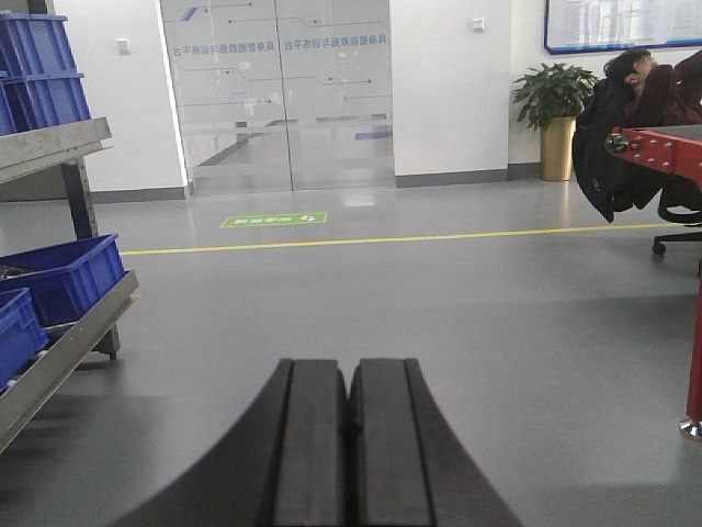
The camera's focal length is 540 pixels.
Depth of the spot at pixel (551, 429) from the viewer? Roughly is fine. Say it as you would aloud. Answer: five feet
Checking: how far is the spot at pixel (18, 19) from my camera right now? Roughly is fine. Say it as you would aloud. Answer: five feet
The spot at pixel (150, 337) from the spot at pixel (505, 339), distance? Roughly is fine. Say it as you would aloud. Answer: five feet
